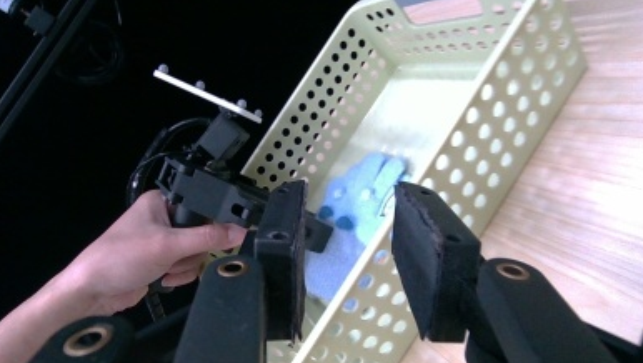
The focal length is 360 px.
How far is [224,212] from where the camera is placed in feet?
0.84

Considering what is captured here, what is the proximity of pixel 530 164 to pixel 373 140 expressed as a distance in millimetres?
158

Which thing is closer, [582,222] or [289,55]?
[582,222]

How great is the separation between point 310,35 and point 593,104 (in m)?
0.80

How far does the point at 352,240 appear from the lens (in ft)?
0.95

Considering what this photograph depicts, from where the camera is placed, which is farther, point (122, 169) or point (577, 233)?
point (122, 169)

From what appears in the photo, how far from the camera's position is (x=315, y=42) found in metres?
0.94

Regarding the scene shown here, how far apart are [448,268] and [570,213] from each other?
0.17m

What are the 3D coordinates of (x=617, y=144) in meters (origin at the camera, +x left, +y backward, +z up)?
(-0.164, -0.203, 0.021)

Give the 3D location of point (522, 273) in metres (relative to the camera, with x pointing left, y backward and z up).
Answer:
(-0.038, -0.068, -0.017)

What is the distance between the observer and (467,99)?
0.19m

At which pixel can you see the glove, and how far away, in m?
(362, 190), 0.311 m

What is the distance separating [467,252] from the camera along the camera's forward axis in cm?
7.2

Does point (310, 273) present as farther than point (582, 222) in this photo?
Yes

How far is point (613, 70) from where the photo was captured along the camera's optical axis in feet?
0.74

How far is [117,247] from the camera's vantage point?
267mm

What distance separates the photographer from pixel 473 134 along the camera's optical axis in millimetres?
199

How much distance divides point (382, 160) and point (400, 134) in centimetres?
4.0

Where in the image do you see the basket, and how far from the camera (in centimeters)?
(495, 125), 20.6 centimeters
